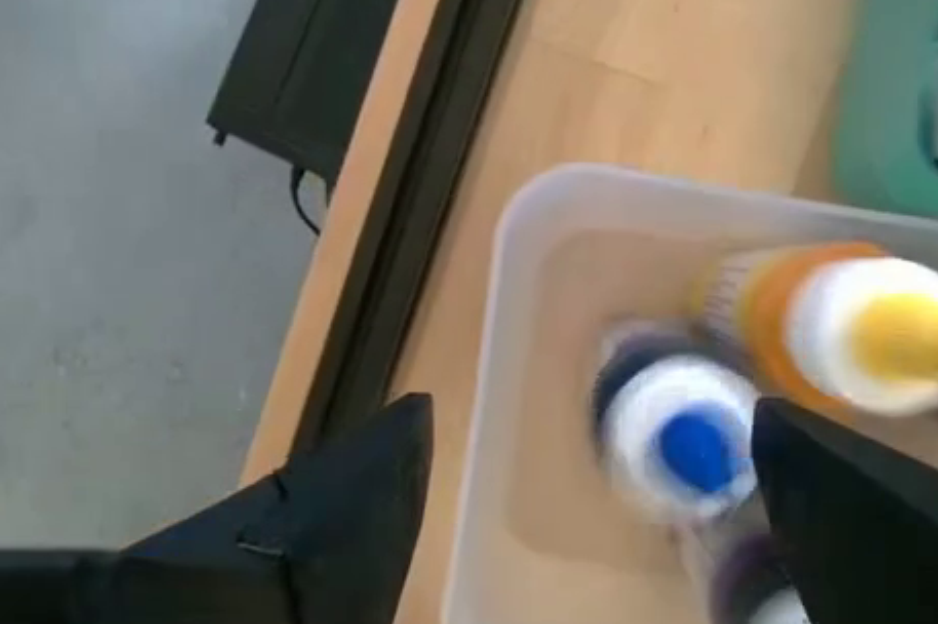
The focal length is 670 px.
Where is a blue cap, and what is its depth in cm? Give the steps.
Location: (702, 458)
Endpoints: (691, 408), (711, 494)
Size in pixels = sqrt((711 - 691)^2 + (494 - 408)^2) = 88 px
Real size: about 1.4 cm
Distance = focal length * real size / size in pixels = 670 * 1.4 / 88 = 10.7 cm
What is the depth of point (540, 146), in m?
0.209
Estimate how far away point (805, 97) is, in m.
0.205
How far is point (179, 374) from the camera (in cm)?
106.0
